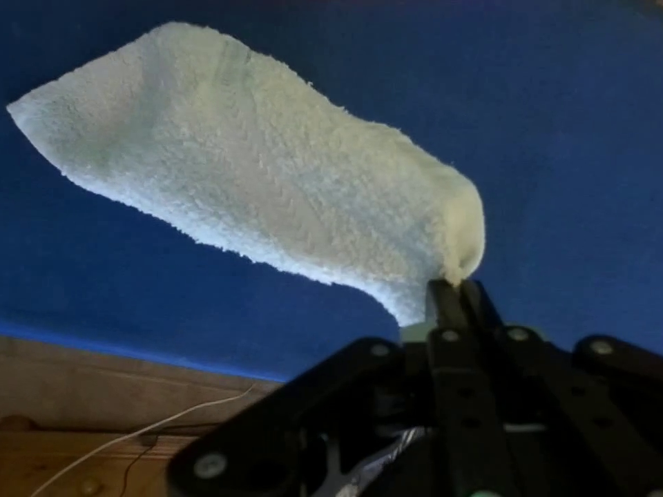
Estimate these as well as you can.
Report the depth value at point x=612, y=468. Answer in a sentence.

From the lens, point x=612, y=468 is about 7.3 centimetres away.

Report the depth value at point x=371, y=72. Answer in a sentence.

From the lens, point x=371, y=72 is about 33.3 centimetres away.

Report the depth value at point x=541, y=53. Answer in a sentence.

From the lens, point x=541, y=53 is about 33.4 centimetres away.

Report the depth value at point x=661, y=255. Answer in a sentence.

From the lens, point x=661, y=255 is about 39.4 centimetres away.

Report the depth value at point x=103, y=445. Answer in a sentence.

From the lens, point x=103, y=445 is about 136.5 centimetres away.

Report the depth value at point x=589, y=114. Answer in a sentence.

From the lens, point x=589, y=114 is about 35.1 centimetres away.

